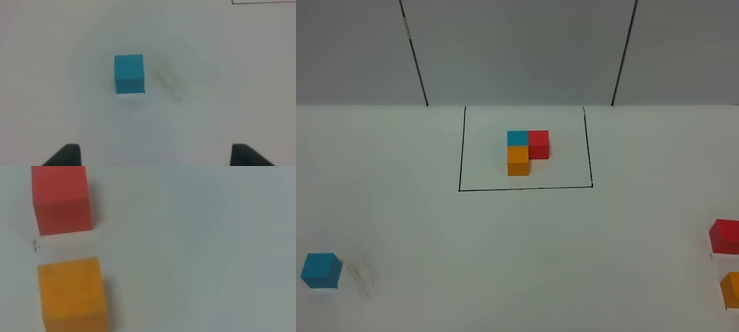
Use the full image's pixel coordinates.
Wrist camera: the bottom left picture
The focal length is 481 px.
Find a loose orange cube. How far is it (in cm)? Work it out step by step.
Pixel: (73, 298)
Edge pixels: (41, 309), (106, 298)
Span in the image = sqrt((106 - 41)^2 + (309 - 298)^2) = 66 px
Actual span ≈ 4.6 cm
Distance = focal length * actual span / span in the image = 481 * 4.6 / 66 = 33.5 cm
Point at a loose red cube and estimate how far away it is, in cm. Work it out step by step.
Pixel: (60, 193)
Edge pixels: (32, 199), (87, 193)
Span in the image = sqrt((87 - 32)^2 + (199 - 193)^2) = 55 px
Actual span ≈ 4.6 cm
Distance = focal length * actual span / span in the image = 481 * 4.6 / 55 = 40.2 cm
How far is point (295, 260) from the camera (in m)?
0.401
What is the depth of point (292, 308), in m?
0.374
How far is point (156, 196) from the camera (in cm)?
45.0
